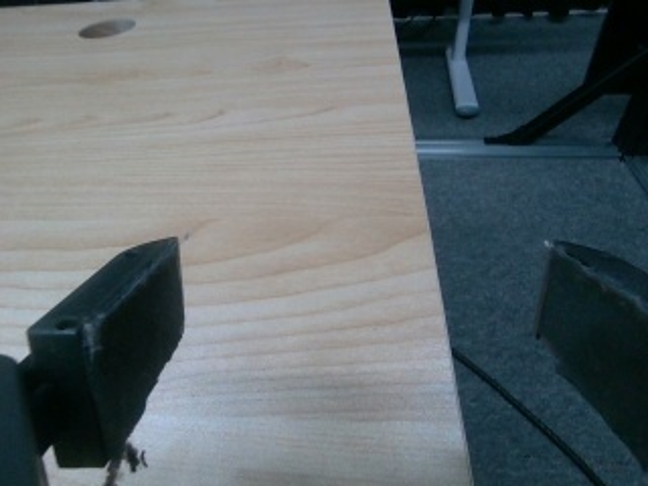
quick q: the benchtop at (106, 29) under 700 mm from the cam?

Yes

quick q: the point at (561, 29) under 4000 mm from the cam?

Yes

quick q: the point at (523, 189) under 2000 mm from the cam?

Yes

quick q: the point at (316, 142) under 400 mm from the cam?

Yes

quick q: the point at (246, 349) under 300 mm from the cam?

Yes

quick q: the point at (527, 130) under 2000 mm from the cam?

Yes

How far away from the viewer does the point at (598, 310) sit? Report lengths in mm.

That's 77 mm.

How far back from the lens is the point at (272, 278)? Report lengths in mm.

167 mm.

